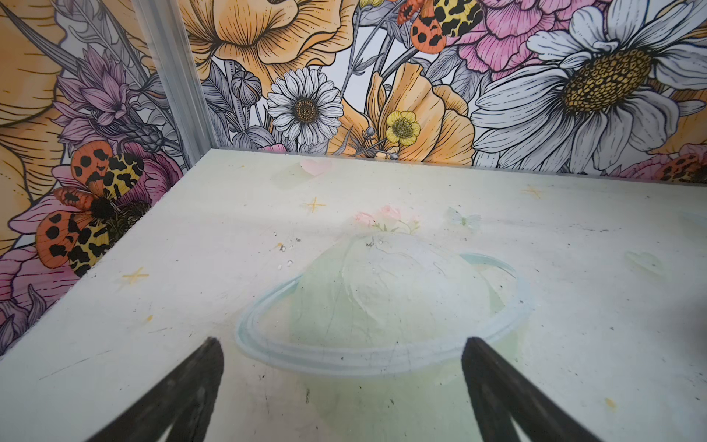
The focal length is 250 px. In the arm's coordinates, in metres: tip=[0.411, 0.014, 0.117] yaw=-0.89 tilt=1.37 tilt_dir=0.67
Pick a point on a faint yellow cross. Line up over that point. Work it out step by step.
Faint yellow cross: pixel (136, 275)
Where the gripper would land: (337, 436)
Error right in the image ≈ -0.196 m
Error up in the image ≈ 0.114 m
Image right, in the arm's axes = (cos(yaw), sin(yaw)) = (cos(-0.89), sin(-0.89)) = (0.629, -0.777)
Image up, in the arm's axes = (-sin(yaw), cos(yaw)) = (0.777, 0.629)
Move = error right × image right + error up × image up = -0.196 × (0.629, -0.777) + 0.114 × (0.777, 0.629) = (-0.035, 0.224) m
Target = tip + move = (0.411, 0.014) + (-0.035, 0.224) = (0.376, 0.238) m
Length of the move = √((-0.035)² + 0.224²) = 0.227 m
Lined up before moving (within 0.02 m)? 0.227 ≥ 0.02, so no
